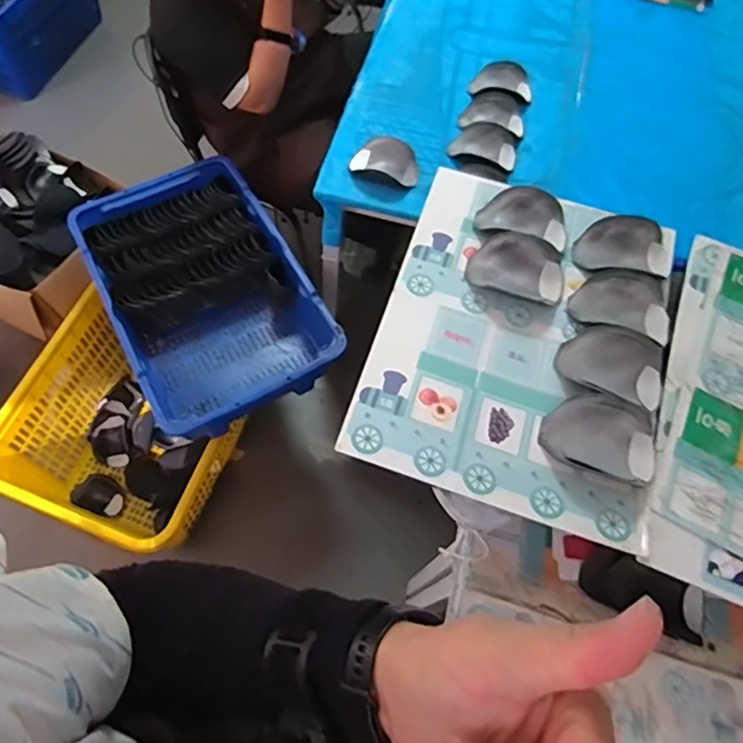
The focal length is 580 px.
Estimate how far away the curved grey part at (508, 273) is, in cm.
85.7
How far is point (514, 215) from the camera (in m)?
0.883
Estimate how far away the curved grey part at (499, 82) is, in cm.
130.2
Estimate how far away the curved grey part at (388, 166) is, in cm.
120.1
